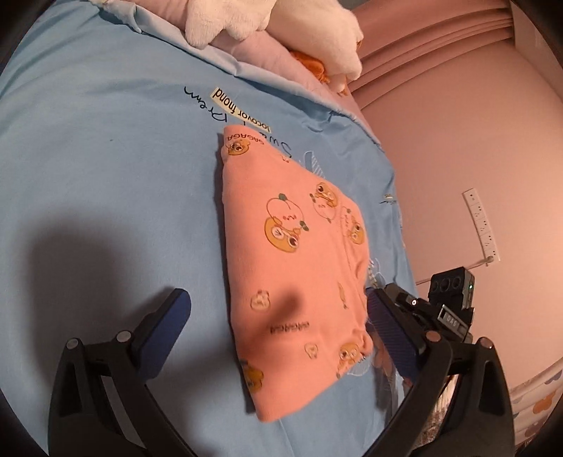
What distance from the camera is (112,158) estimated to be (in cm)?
10.0

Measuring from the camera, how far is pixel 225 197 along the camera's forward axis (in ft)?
0.503

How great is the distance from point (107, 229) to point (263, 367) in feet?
0.397

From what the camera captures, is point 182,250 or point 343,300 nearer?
point 182,250

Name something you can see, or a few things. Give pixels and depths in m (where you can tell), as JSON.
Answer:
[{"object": "blue bed sheet", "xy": [106, 176], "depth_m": 0.094}, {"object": "socket strip", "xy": [482, 225]}]

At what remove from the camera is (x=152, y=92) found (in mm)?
130

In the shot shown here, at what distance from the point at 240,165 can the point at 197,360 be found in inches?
5.46

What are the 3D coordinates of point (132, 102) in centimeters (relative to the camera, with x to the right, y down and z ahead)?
(-11.6, -9.9, 11.4)

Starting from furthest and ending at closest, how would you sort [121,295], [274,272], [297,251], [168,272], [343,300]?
[343,300] > [297,251] > [274,272] > [168,272] > [121,295]

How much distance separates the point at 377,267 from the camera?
38.3 centimetres

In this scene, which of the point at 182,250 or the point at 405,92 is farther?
the point at 405,92

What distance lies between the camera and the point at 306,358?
0.132 m

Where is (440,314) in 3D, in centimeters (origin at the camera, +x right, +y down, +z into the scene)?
(16.1, 8.5, 16.4)

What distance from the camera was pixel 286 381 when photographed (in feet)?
0.376

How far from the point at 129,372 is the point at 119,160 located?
0.121 metres

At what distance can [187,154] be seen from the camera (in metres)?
0.152

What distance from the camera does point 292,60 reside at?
297 mm
